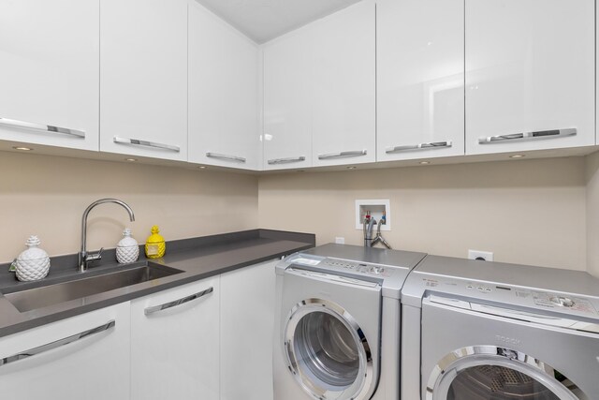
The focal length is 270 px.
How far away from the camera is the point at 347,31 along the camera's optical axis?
1494 millimetres

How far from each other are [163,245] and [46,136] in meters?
0.79

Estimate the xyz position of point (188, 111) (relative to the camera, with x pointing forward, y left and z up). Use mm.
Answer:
(1426, 593, 471)

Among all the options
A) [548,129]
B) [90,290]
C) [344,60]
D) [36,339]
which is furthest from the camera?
[344,60]

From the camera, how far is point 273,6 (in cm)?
150

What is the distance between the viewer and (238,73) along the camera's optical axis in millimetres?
1710

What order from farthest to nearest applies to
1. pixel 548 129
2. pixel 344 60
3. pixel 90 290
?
pixel 344 60, pixel 90 290, pixel 548 129

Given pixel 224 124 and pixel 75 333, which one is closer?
pixel 75 333

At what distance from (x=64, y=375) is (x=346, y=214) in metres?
1.57

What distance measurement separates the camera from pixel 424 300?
0.98 metres

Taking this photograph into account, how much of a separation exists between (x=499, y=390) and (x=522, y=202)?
89 cm

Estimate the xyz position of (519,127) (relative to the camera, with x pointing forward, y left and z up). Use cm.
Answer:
(107, -89, 29)

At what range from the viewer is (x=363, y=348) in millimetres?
1086

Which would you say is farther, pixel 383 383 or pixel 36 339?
pixel 383 383

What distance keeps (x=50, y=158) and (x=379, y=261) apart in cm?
166

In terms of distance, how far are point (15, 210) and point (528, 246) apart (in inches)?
94.4

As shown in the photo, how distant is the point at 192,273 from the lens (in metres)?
1.21

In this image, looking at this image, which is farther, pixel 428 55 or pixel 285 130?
pixel 285 130

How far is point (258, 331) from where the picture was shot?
1.51 meters

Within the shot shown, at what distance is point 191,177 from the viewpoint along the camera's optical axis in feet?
6.02

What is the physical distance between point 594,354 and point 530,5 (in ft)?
4.06

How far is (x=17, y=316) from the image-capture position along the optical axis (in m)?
0.78

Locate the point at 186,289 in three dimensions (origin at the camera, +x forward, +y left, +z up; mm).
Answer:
(1165, 493, -393)
